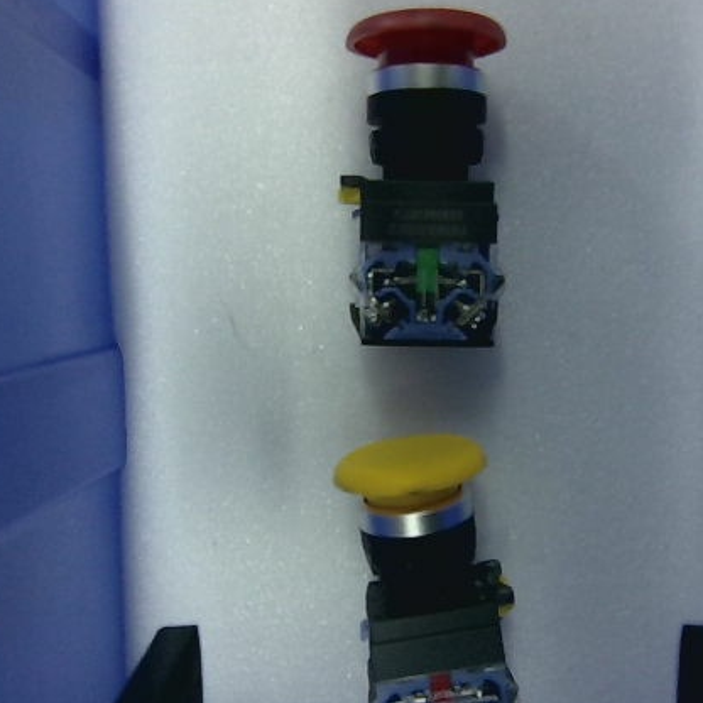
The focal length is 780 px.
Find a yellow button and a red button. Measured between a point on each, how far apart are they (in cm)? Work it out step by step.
Yellow button: at (403, 474), depth ≈ 19.4 cm
Red button: at (421, 34), depth ≈ 17.8 cm
Offset in the image plane ≈ 10.2 cm
Depth offset = 19.4 - 17.8 = 1.6 cm
Total distance = √(offset in the image plane² + depth offset²) = √(10.2² + 1.6²) = 10.3 cm
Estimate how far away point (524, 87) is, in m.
0.210
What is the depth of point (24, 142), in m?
0.170
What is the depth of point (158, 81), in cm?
21.0
